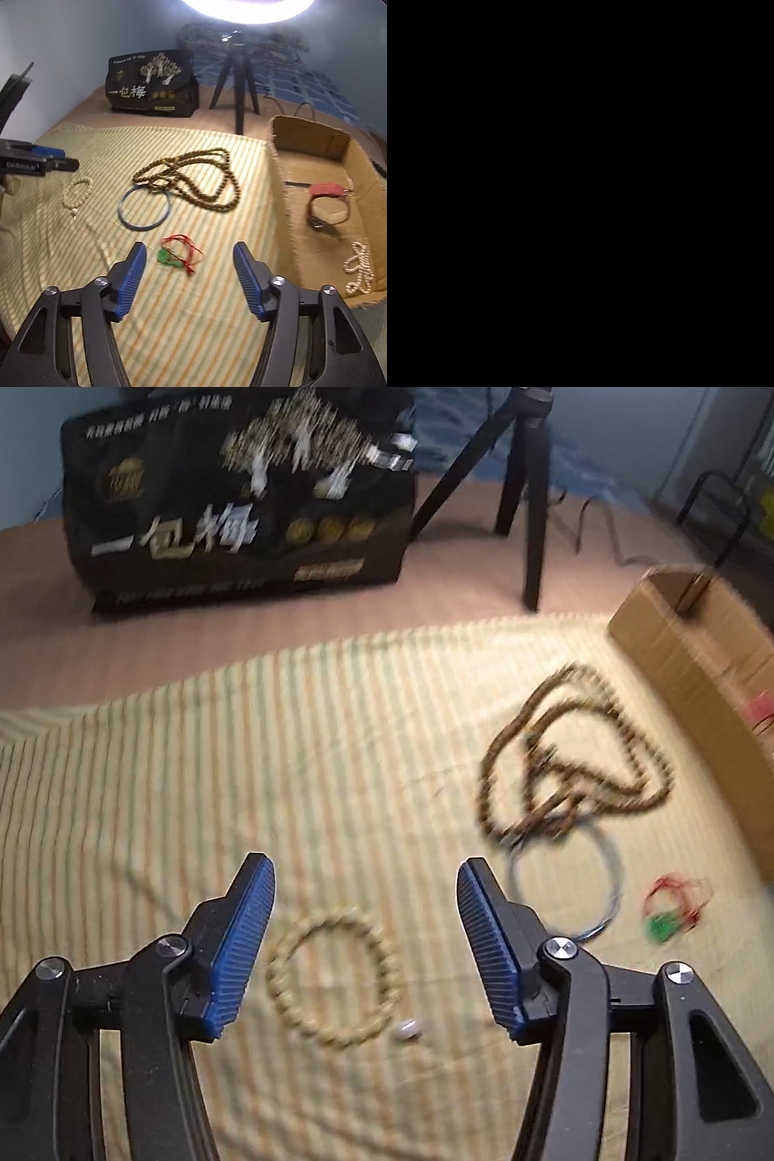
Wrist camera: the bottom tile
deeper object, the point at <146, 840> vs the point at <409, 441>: point at <409, 441>
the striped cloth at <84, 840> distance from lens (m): 0.173
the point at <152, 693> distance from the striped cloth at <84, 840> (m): 0.094
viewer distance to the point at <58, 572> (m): 0.260
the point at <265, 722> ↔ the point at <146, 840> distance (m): 0.089
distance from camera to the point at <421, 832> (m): 0.206
